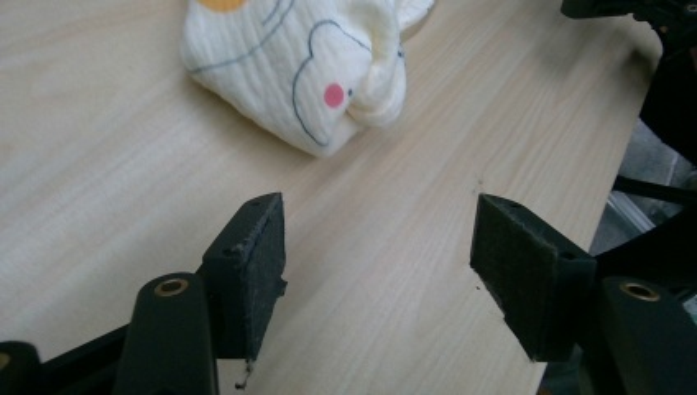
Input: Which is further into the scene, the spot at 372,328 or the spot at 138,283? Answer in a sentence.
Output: Comparing the spot at 138,283 and the spot at 372,328, the more distant object is the spot at 372,328.
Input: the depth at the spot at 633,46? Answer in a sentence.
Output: The range from the camera to the spot at 633,46 is 32.9cm.
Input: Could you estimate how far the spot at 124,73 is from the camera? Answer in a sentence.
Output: The distance between the lens and the spot at 124,73 is 15.0cm.
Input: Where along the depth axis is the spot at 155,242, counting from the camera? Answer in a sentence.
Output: Looking through the camera, the spot at 155,242 is about 13.5cm away.
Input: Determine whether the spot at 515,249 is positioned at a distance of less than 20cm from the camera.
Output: yes
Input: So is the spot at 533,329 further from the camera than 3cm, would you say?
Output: yes
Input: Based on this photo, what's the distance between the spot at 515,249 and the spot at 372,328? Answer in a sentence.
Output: The spot at 372,328 lies at a distance from the spot at 515,249 of about 9.0cm.
